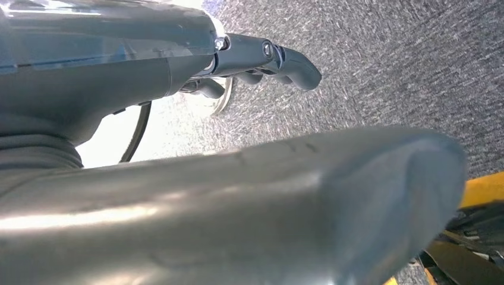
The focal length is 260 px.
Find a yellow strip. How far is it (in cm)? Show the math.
Location: (483, 189)
Edge pixels: (479, 177), (485, 203)
Size in the image = √((485 - 479)² + (203 - 177)²) = 27 px
Physical size ≈ 4.9 cm
Distance = focal length · physical size / size in the image = 260 · 4.9 / 27 = 47.2 cm
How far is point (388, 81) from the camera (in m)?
0.591
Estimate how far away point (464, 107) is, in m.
0.492
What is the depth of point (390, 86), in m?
0.587
